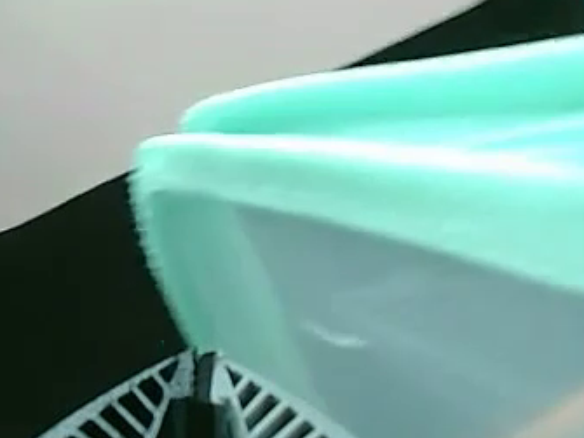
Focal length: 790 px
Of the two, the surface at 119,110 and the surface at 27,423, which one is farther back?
surface at 119,110

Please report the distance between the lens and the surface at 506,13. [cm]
45.7

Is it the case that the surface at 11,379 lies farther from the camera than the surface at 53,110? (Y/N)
N

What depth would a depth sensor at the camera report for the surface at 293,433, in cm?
11.0

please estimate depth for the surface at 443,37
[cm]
45.6

